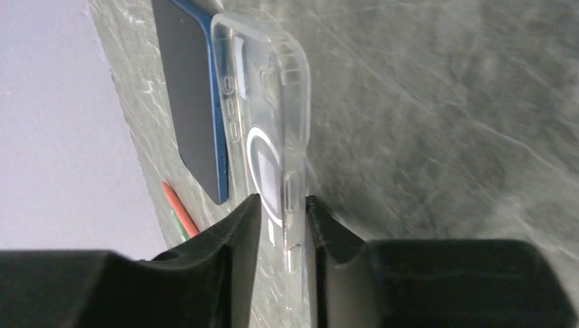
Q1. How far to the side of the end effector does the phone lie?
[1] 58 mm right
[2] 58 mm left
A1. 2

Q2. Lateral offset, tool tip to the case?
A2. 9 mm left

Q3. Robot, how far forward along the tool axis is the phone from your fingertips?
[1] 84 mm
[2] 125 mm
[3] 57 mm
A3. 1

